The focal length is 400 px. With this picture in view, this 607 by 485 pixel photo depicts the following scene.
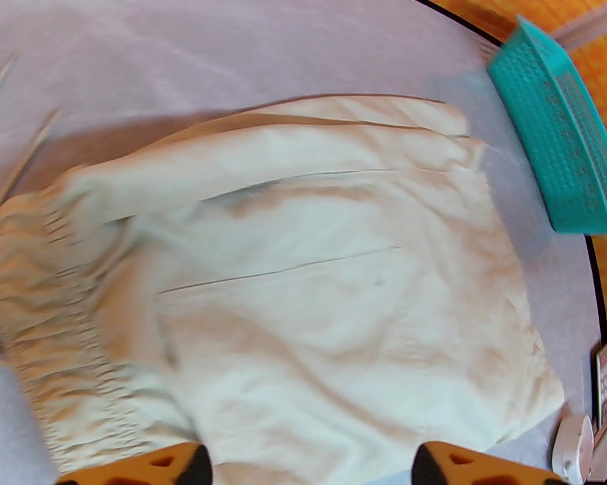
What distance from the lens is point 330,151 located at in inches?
10.89

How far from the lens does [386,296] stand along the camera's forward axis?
0.942ft

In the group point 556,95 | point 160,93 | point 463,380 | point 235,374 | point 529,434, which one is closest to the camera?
point 235,374

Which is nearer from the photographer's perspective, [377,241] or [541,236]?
[377,241]

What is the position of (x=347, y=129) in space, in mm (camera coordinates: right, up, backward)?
(34, 87, -291)

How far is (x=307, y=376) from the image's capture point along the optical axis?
226mm

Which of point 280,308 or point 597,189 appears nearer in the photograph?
point 280,308

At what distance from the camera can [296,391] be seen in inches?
8.56

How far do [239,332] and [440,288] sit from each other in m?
0.186

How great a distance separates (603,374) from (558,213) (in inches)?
11.39

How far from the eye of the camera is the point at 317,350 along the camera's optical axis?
0.789 ft

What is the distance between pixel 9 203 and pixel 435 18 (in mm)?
551

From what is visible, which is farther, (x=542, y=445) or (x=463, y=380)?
(x=542, y=445)

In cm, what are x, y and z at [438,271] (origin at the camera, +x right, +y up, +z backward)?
(11.6, -2.4, -32.3)

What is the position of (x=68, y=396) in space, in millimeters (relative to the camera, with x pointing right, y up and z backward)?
(-115, -74, -154)

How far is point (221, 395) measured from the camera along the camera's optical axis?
0.195 m

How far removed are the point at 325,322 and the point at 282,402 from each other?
0.062 meters

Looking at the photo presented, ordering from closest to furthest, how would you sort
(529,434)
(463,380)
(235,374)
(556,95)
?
1. (235,374)
2. (463,380)
3. (529,434)
4. (556,95)

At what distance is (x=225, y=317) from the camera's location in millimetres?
214

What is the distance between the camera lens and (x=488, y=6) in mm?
504

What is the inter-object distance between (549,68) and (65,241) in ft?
1.811

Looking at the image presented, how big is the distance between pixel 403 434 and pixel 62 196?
26.9 cm

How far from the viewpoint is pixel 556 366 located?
16.17 inches
